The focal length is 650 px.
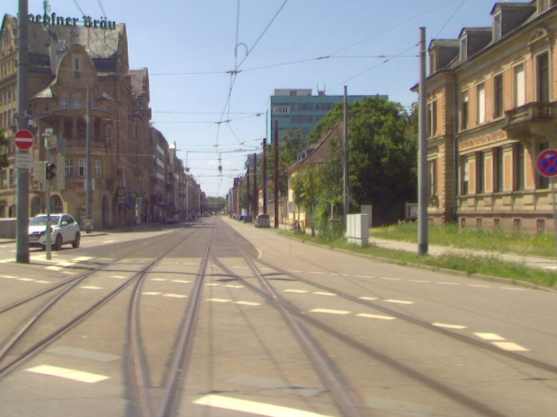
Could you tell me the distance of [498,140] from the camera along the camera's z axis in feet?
131

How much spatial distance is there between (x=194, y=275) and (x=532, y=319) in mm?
8582

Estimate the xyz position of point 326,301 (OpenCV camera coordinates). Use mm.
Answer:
(808, 1563, 11516)

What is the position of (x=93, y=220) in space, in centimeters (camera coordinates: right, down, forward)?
(-1706, 108, 5837)

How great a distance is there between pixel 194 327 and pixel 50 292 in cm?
517

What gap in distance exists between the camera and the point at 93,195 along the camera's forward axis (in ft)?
192

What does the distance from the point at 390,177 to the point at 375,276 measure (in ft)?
149

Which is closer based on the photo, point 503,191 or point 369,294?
point 369,294

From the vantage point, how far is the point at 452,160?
1833 inches

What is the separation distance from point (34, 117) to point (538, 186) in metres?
57.3

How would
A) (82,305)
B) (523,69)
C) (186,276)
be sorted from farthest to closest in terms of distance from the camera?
(523,69)
(186,276)
(82,305)

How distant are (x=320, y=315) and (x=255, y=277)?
644 centimetres

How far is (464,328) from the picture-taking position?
917 centimetres

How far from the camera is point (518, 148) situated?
125ft

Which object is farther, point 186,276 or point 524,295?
point 186,276

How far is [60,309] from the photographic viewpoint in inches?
401

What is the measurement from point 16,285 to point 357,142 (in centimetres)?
4925

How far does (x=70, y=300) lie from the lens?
11.4 meters

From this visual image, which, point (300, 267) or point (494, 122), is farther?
point (494, 122)

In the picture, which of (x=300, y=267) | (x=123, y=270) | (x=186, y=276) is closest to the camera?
(x=186, y=276)

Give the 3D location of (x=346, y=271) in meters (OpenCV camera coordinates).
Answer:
(1.87, 1.73, 18.81)

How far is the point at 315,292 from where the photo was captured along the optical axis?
510 inches

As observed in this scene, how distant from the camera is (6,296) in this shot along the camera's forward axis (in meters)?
11.7
